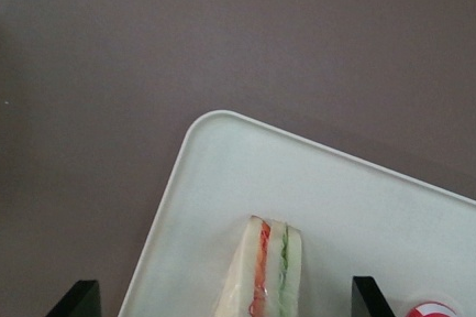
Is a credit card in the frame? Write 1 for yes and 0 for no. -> 0
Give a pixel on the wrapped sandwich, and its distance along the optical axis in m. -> (257, 314), 0.302 m
